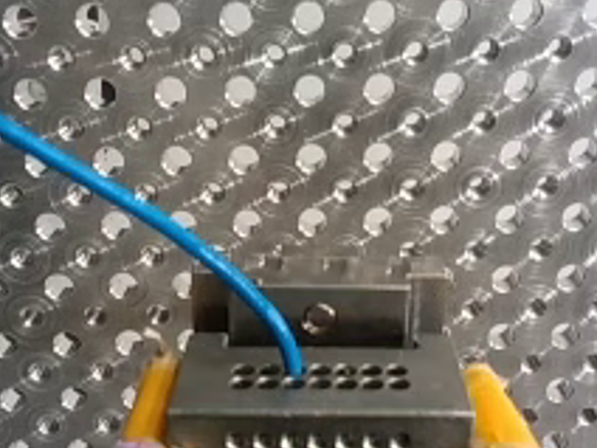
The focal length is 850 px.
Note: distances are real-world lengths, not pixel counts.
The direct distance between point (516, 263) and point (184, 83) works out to 11.4 centimeters.
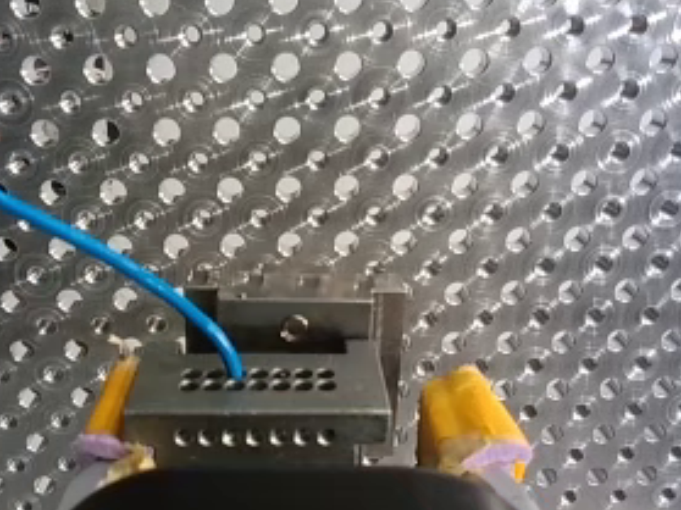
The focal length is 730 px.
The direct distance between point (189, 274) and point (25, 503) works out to 12.3 centimeters.
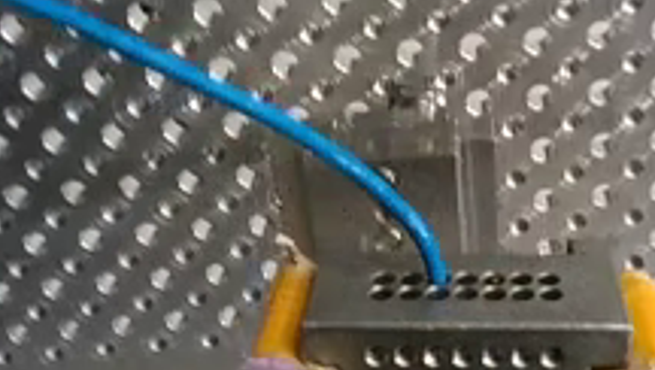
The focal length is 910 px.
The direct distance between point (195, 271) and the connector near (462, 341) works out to 23.6 centimeters.
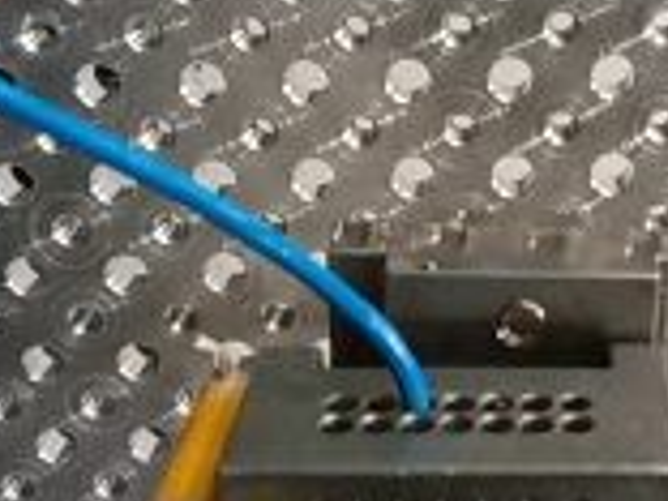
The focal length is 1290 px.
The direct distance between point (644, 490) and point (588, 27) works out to 14.2 centimeters.
